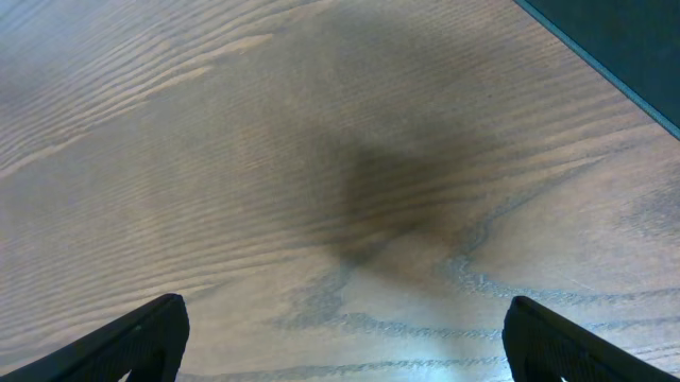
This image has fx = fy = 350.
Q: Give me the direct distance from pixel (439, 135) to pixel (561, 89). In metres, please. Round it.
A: about 0.08 metres
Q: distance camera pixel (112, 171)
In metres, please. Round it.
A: about 0.31 metres
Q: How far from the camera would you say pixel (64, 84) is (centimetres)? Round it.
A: about 36 centimetres
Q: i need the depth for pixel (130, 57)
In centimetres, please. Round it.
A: about 33 centimetres
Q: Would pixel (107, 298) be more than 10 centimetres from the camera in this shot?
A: yes
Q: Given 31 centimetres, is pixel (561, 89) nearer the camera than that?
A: yes
